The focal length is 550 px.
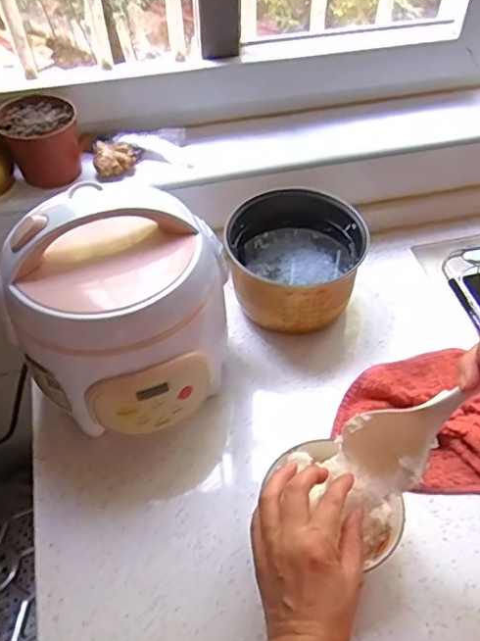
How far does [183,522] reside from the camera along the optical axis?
0.54m

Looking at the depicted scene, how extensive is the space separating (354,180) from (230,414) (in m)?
0.54

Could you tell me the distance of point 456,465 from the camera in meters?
0.57

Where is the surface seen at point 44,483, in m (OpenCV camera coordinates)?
(-0.202, 0.169, 0.573)

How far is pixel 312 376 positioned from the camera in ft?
2.15

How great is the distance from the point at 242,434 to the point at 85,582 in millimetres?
208

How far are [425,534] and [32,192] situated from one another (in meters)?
0.59

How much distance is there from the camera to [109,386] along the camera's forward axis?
1.674 feet

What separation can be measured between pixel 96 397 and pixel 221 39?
47.4 cm

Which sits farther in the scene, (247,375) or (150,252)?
(247,375)

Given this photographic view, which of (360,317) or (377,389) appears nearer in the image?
(377,389)

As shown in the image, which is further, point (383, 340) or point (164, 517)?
point (383, 340)

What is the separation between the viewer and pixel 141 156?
0.72 metres

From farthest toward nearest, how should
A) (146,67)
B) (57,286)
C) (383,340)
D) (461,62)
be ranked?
(146,67) > (461,62) > (383,340) > (57,286)

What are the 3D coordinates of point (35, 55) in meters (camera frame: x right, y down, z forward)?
(-0.307, -0.398, 0.859)

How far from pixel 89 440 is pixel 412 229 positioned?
21.34 inches

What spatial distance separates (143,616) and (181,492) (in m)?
0.12

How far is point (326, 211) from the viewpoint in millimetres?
704

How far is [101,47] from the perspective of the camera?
34.16 inches

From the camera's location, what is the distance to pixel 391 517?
1.608ft

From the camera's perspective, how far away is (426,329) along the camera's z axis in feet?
2.30

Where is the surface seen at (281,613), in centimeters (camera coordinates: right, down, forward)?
(2.9, 20.1, 37.3)

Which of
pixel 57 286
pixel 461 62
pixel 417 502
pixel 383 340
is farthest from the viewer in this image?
pixel 461 62
